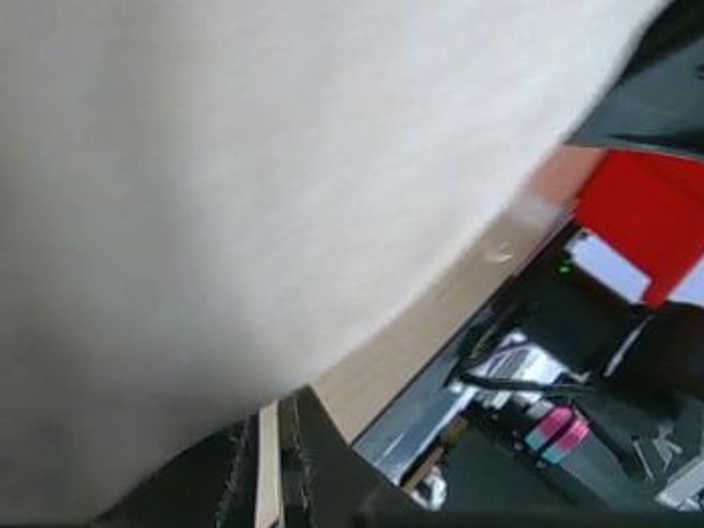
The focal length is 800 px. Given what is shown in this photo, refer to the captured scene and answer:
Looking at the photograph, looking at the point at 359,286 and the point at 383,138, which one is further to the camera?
the point at 359,286

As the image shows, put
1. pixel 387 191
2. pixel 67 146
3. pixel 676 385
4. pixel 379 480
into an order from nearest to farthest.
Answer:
pixel 67 146
pixel 379 480
pixel 387 191
pixel 676 385

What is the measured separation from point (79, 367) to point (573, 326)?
0.474 metres

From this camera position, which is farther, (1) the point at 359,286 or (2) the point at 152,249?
(1) the point at 359,286

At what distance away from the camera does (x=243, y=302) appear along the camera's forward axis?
0.105 meters

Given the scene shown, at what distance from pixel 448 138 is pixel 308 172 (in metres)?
0.030

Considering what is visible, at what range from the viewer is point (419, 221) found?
0.447 ft

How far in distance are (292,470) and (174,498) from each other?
0.016m

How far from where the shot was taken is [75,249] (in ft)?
0.237

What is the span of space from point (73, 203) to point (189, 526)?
3.3 cm

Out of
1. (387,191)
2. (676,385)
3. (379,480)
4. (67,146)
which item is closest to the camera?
(67,146)

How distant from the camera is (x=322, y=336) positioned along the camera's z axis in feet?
0.444

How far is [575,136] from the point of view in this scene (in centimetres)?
21.7

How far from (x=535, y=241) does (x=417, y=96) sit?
15.69 inches

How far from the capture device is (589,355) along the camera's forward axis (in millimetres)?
524

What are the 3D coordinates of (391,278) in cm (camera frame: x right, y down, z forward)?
(0.7, 0.3, 14.3)

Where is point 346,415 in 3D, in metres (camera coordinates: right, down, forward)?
(-0.002, 0.062, 0.321)

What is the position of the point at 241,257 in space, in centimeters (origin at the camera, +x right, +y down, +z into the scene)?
(-1.4, -0.1, 9.8)

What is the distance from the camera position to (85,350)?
0.084m

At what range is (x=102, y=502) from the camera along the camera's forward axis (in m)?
0.108

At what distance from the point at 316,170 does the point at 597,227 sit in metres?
0.434

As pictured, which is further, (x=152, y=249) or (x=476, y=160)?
(x=476, y=160)

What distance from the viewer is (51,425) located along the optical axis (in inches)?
3.48
